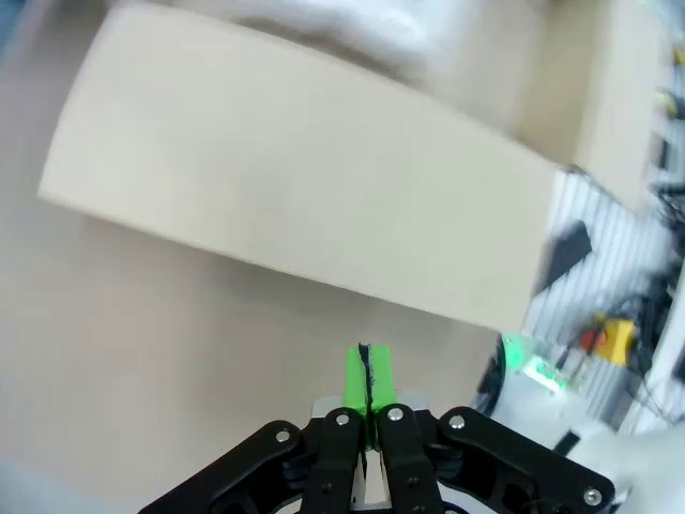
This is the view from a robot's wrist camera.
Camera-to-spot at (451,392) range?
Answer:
38.2 cm
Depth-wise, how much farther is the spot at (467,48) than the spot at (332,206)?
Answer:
10.8 cm
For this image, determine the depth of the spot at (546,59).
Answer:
31.1 cm
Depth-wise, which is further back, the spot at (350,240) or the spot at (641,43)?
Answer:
the spot at (641,43)
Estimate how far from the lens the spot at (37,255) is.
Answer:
28.5 cm
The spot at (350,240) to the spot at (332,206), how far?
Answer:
2.2 cm
